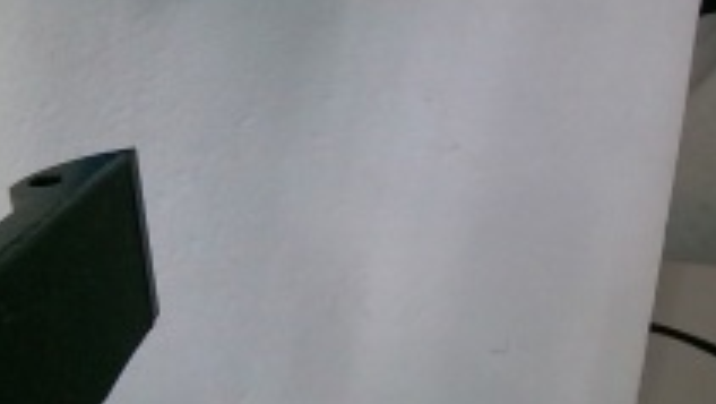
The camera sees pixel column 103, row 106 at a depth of 26.1 cm.
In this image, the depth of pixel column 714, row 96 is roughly 40.7 cm.
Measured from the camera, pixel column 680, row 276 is 98.5 cm away.
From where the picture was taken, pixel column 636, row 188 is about 27.9 cm away.
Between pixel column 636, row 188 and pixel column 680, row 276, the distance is 79.0 cm.
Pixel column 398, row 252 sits 27.7 cm from the camera.
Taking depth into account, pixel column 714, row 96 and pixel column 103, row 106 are 33.0 cm apart.
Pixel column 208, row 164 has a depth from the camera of 26.7 cm.
